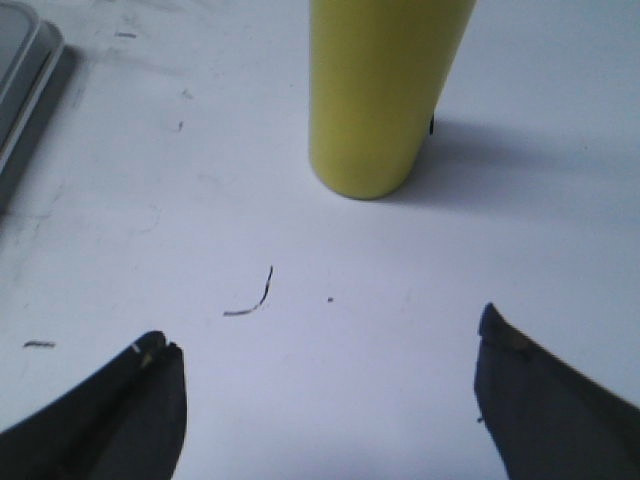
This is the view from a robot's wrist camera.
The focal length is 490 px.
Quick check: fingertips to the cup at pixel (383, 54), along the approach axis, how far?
Still 3.9 in.
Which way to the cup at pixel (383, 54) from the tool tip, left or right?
I'd say right.
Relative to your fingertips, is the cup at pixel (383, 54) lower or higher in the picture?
In the picture, the cup at pixel (383, 54) appears higher than the fingertips.
